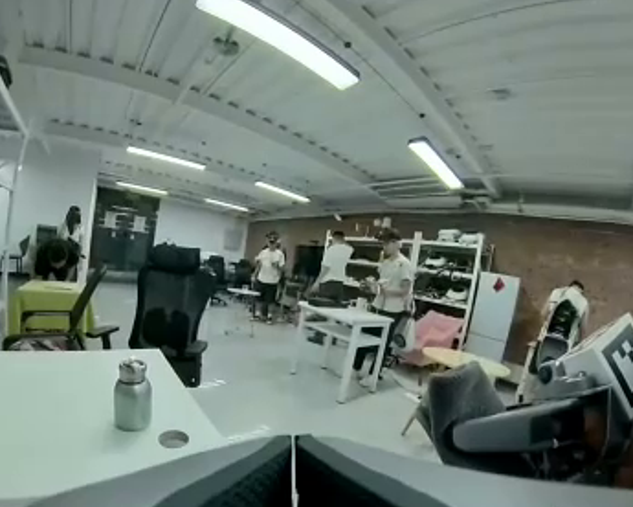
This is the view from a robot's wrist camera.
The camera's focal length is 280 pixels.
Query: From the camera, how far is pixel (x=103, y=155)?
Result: 4.789 m
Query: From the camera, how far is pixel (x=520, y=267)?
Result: 3.744 m
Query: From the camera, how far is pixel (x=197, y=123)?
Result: 3.653 m
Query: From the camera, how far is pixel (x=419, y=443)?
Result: 1.746 m
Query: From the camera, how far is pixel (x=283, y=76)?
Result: 2.579 m
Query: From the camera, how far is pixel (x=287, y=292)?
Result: 5.589 m
